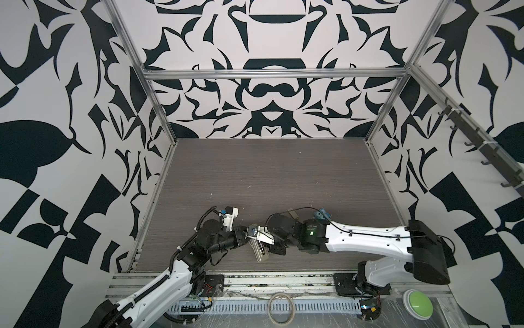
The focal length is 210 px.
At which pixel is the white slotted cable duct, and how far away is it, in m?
(332, 305), 0.721 m
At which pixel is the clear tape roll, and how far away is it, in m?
(293, 309), 0.694 m
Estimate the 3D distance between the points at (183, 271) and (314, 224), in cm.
38.2
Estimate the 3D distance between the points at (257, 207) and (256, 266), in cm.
25.0
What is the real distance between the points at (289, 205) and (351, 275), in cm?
35.8
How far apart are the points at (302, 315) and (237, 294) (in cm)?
23.2
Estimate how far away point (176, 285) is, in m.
0.55
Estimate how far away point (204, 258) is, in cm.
63.4
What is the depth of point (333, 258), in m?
0.81
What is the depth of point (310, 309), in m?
0.71
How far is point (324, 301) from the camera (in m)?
0.73
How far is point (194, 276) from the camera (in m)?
0.61
